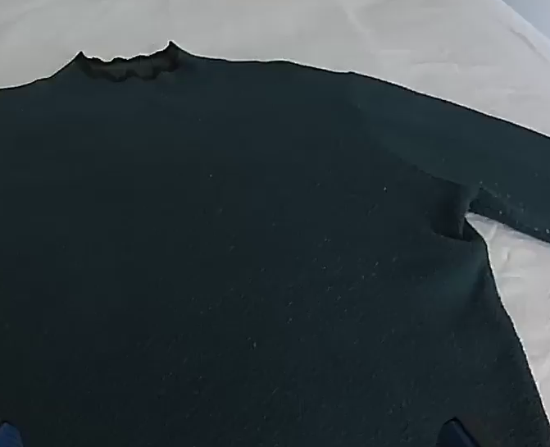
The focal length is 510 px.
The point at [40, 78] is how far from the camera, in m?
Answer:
0.441 m from the camera.
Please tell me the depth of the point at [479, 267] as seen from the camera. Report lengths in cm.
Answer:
27.7 cm or so.
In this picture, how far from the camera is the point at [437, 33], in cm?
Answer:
Roughly 54.9 cm from the viewpoint.
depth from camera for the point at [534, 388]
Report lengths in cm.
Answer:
About 22.1 cm.
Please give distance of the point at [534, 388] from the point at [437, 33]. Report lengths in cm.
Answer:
It comes to 45.5 cm.
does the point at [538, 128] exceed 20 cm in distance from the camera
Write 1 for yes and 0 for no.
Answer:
1
